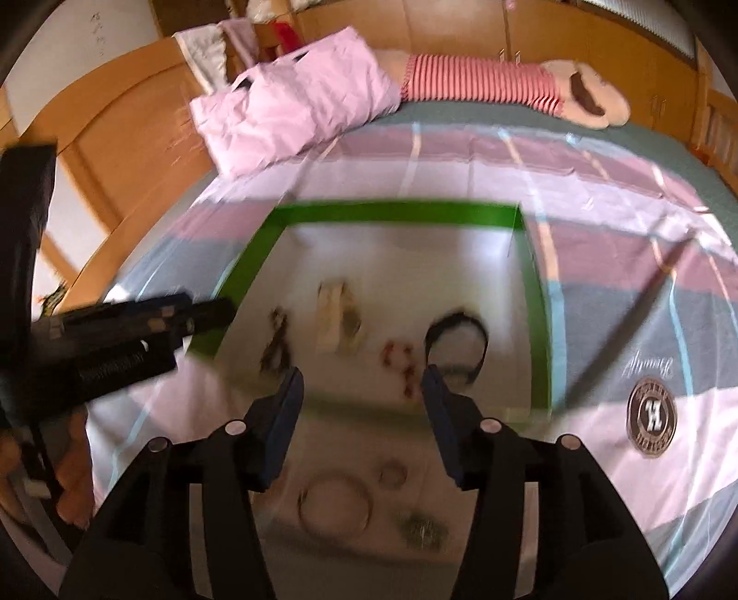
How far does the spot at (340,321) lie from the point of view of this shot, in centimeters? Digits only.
22.3
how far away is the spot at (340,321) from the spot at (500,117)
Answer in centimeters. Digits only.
75.4
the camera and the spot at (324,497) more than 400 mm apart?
No
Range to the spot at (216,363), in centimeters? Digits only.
24.6
